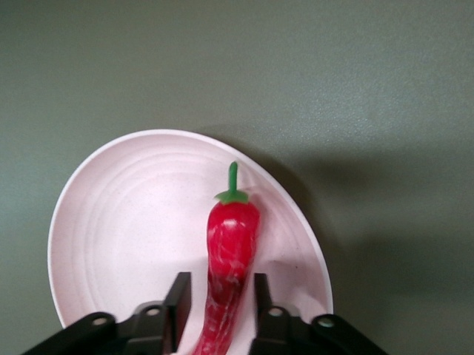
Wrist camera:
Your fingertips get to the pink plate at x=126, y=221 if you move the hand 7.0 cm left, 3.0 cm up and 4.2 cm forward.
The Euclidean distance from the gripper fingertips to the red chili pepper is 3.1 cm.
